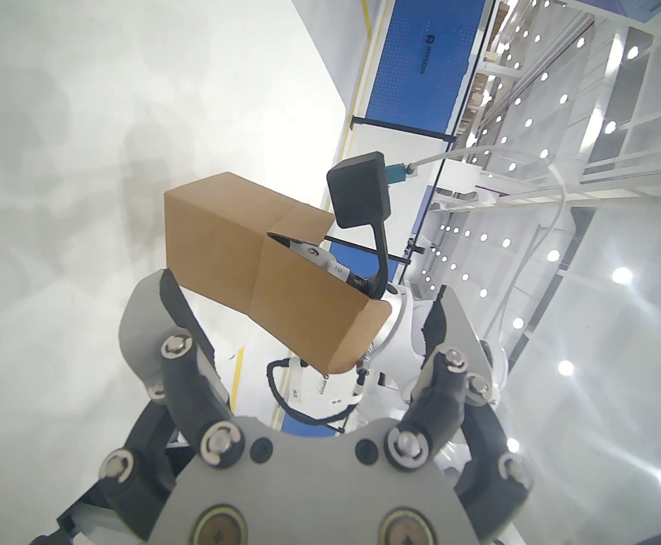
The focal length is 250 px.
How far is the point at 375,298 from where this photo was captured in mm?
160

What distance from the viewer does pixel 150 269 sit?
0.821 ft

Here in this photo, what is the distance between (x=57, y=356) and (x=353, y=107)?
325.2cm

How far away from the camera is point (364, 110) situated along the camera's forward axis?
281.2cm

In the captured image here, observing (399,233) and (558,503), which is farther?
(558,503)

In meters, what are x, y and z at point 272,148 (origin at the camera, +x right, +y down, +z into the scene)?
(-0.068, -0.204, 0.388)

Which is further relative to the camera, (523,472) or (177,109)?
(177,109)

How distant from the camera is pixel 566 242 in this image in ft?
14.916

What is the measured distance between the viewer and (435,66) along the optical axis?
2.491 meters

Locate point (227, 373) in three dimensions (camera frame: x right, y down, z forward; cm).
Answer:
(-69.4, 76.3, 193.4)

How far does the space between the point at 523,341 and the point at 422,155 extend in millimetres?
4761

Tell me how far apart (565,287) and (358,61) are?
531.0 centimetres

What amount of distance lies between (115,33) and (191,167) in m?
0.119

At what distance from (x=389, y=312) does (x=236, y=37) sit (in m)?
0.311

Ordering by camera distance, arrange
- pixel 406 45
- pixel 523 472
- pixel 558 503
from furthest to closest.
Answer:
pixel 558 503 → pixel 406 45 → pixel 523 472

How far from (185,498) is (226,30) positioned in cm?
34.5

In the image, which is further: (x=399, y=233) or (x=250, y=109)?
(x=399, y=233)

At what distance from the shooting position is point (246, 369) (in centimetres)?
227.0

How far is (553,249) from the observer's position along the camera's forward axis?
477.0 centimetres

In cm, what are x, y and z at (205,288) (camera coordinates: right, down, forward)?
(-9.0, 0.9, 20.1)

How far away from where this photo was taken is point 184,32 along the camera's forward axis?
189 mm

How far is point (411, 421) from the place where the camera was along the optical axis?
65 millimetres

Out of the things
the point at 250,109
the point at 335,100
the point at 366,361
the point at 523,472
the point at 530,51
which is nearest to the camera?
the point at 523,472
